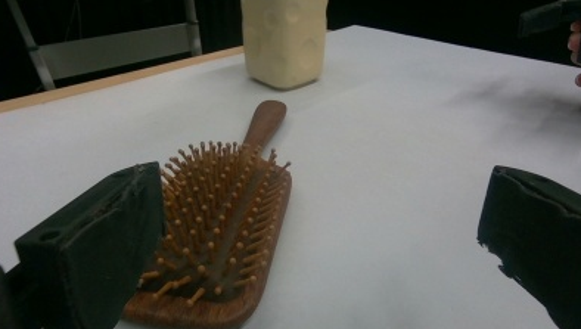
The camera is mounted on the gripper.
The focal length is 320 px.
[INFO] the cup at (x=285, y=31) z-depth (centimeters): 35
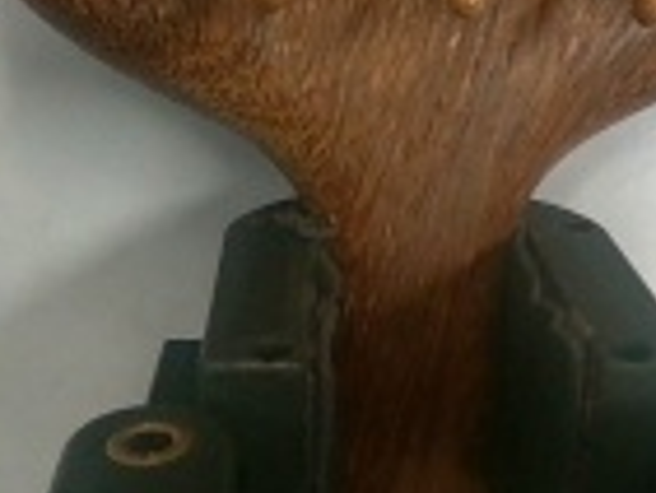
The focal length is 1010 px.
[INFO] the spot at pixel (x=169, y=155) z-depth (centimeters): 11
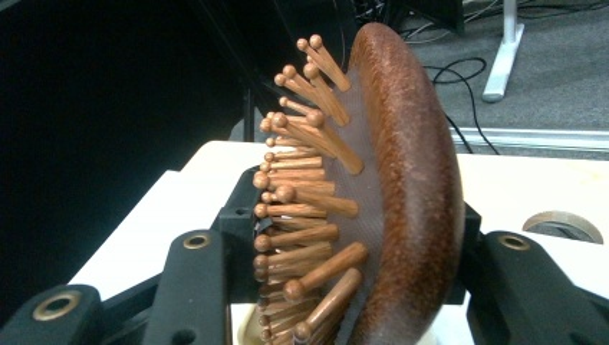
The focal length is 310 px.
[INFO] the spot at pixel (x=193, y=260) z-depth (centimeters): 7
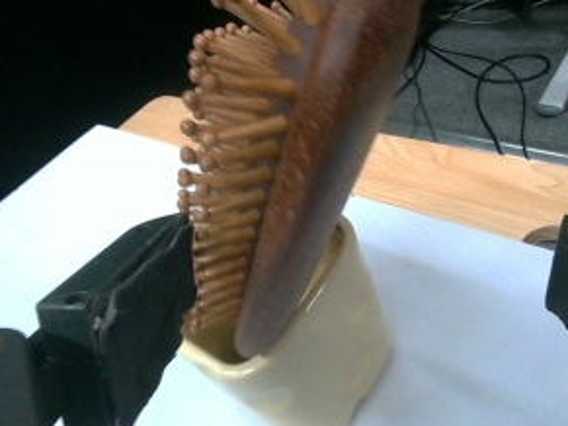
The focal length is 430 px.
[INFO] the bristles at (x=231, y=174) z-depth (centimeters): 11
